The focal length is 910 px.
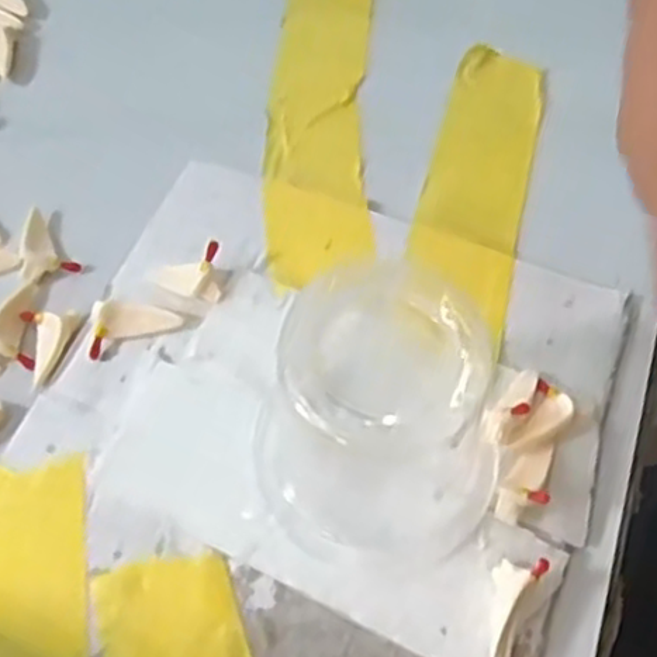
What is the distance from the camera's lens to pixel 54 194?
0.598 ft

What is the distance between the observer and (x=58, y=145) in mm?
189

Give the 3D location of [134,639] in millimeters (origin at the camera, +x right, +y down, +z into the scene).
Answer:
(-28, 45, 137)

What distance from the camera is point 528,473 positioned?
14.5 centimetres

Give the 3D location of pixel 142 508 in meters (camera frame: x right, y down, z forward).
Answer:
(-0.029, 0.028, 0.146)

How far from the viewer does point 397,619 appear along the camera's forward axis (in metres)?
0.136

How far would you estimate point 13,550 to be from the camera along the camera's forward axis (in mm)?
145

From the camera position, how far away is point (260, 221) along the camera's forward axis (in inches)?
6.84

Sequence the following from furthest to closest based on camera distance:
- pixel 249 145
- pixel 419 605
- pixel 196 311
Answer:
1. pixel 249 145
2. pixel 196 311
3. pixel 419 605

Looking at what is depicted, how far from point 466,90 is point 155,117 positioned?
67 mm

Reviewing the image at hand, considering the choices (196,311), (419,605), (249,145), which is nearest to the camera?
(419,605)

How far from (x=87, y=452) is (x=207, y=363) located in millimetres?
24

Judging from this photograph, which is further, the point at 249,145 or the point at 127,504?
the point at 249,145

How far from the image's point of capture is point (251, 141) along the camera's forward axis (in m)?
0.186

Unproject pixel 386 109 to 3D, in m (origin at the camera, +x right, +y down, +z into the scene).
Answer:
(0.012, -0.047, 0.190)

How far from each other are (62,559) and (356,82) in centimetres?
11.1

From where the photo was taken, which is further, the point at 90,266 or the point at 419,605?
the point at 90,266

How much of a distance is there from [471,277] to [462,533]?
4.8 cm

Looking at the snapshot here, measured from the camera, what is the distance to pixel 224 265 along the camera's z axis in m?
0.169

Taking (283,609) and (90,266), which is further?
(90,266)

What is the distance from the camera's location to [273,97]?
7.56 inches

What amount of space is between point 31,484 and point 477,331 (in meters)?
0.078
